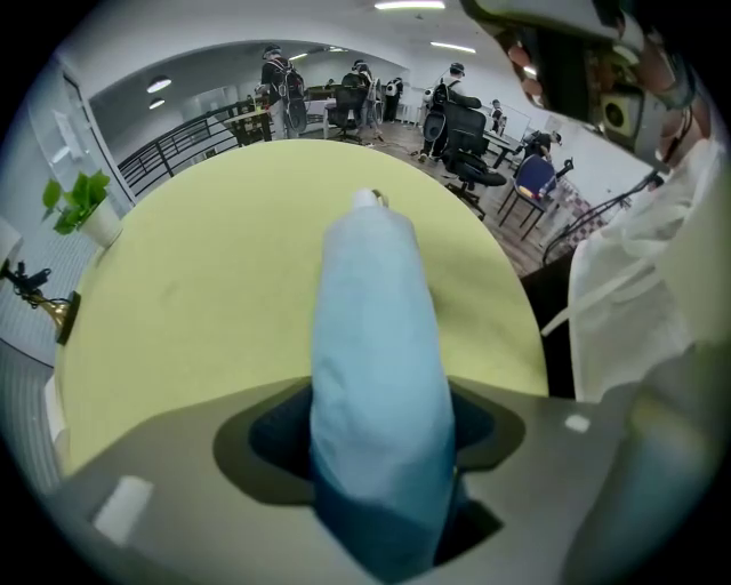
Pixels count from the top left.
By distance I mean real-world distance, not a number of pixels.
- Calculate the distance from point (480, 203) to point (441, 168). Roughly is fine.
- A straight line from point (480, 203) to point (441, 168) would be 1.0 m long.
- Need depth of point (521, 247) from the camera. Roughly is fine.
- Point (521, 247) has a depth from the camera of 1.4 m.
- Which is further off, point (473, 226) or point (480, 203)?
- Checking point (473, 226) against point (480, 203), the farther from the camera turns out to be point (480, 203).
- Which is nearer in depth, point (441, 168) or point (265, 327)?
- Of point (265, 327) and point (441, 168), the one nearer the lens is point (265, 327).
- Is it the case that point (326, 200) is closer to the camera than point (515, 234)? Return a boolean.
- true
